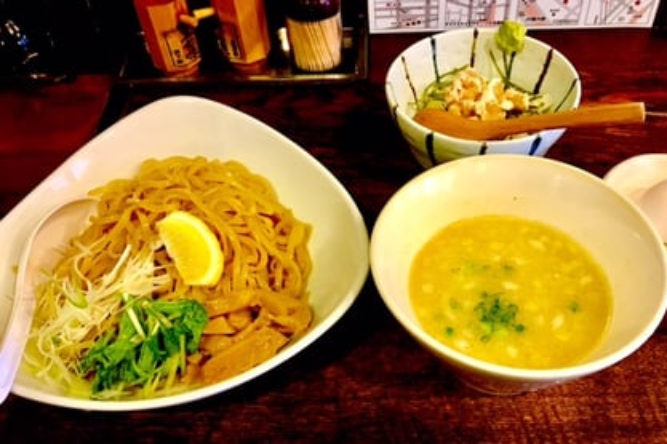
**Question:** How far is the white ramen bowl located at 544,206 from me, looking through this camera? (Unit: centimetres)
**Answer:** Around 63.2 cm.

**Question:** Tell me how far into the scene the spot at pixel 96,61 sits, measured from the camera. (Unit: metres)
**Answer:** Roughly 0.874 m from the viewpoint.

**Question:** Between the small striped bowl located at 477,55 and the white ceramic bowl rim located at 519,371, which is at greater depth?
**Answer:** The small striped bowl is farther.

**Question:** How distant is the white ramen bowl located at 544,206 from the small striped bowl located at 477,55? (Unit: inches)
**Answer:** I'd say 6.4 in.

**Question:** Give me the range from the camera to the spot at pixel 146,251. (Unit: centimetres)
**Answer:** It's about 64.4 cm away.

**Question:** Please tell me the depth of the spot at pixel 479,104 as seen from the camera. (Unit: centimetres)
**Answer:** Approximately 69.3 cm.

